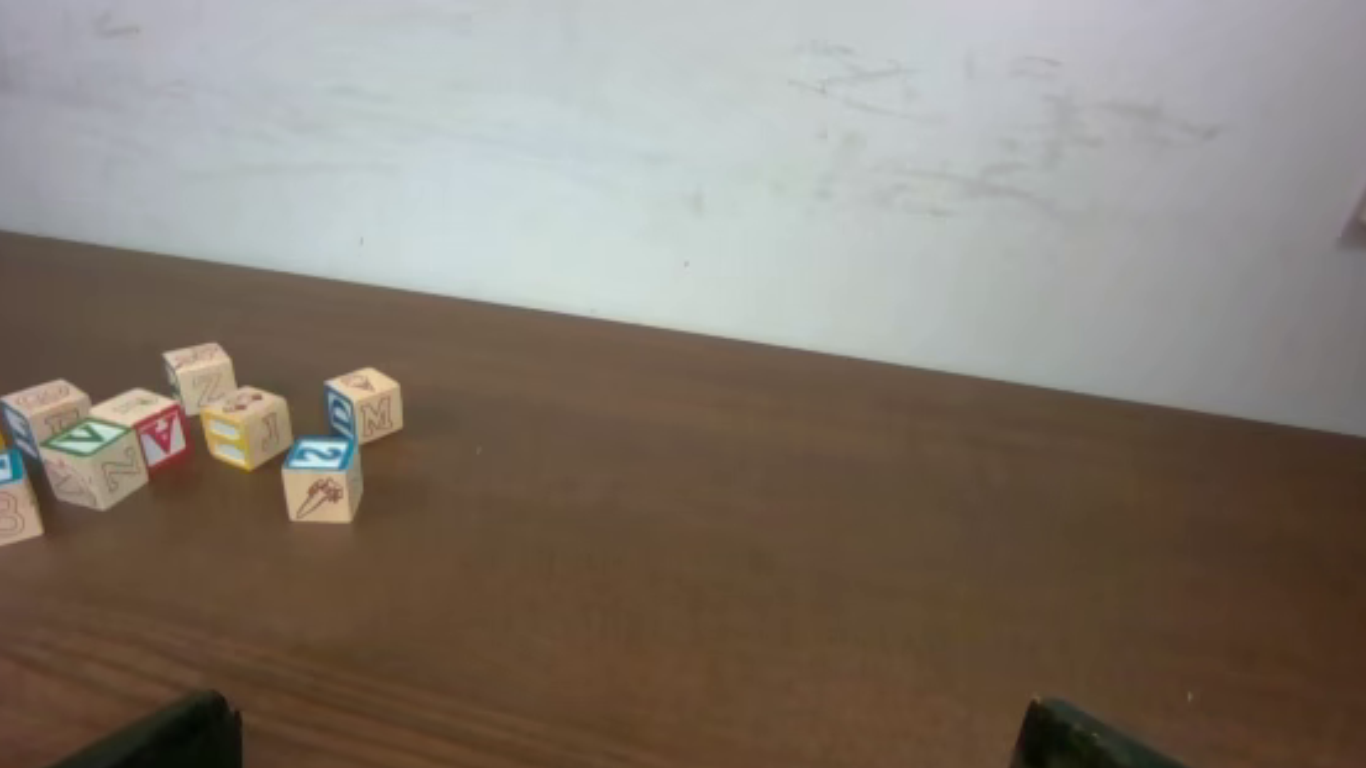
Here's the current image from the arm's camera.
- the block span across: 0.046 metres
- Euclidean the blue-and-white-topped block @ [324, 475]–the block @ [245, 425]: 0.068 metres
